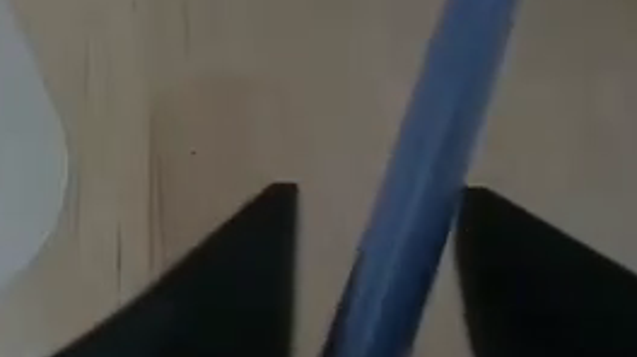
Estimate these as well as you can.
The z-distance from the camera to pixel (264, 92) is 15 centimetres.
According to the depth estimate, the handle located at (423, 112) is 10 centimetres from the camera.
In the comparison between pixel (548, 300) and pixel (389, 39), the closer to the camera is pixel (548, 300).
